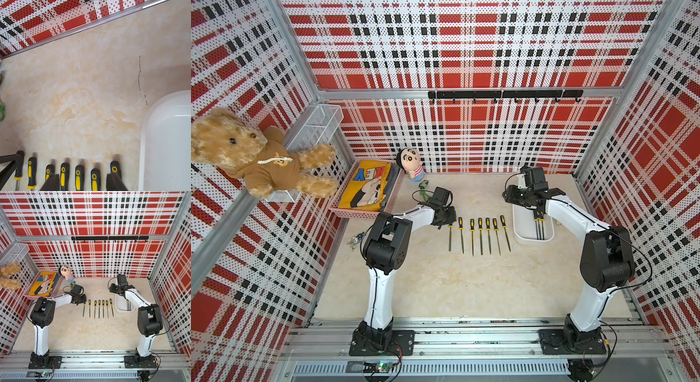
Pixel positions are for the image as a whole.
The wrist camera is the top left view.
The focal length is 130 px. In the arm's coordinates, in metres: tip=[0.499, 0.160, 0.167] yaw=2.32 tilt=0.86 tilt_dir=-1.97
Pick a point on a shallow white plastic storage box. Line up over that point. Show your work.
Shallow white plastic storage box: pixel (178, 127)
Spot straight below the gripper: (116, 167)
Gap right in the picture ≈ 0.096 m
Gap up in the picture ≈ 0.058 m
Picture right, in the arm's axes = (cos(yaw), sin(yaw)) = (cos(2.32), sin(2.32)) = (-0.681, 0.732)
Picture up, in the arm's axes = (-sin(yaw), cos(yaw)) = (-0.732, -0.681)
Move = gap right × picture right + gap up × picture up = 0.096 × (-0.681, 0.732) + 0.058 × (-0.732, -0.681) = (-0.108, 0.031) m
Target = tip + move = (0.499, 0.160) + (-0.108, 0.031) = (0.391, 0.191) m
Distance to move = √((-0.108)² + 0.031²) = 0.112 m
Lined up to begin with (within 0.02 m)? 0.112 ≥ 0.02, so no
